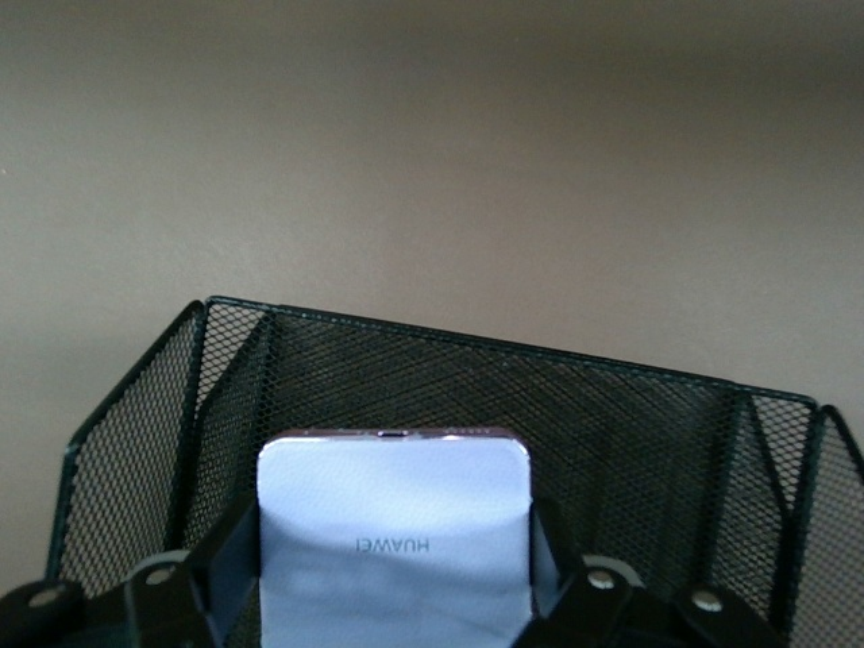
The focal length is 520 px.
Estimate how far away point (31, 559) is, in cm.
28.6
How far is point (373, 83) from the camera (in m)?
0.277
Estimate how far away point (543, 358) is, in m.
0.264
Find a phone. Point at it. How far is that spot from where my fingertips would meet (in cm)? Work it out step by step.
Where the fingertips would meet: at (400, 516), depth ≈ 16.4 cm
Phone: at (394, 529), depth ≈ 13.8 cm
Forward = object depth - fingertip depth = 13.8 - 16.4 = -2.6 cm
Right of the fingertips ≈ 0.0 cm
Down from the fingertips ≈ -0.6 cm
Distance = √(forward² + right² + down²) = √((-2.6)² + 0.0² + (-0.6)²) = 2.7 cm
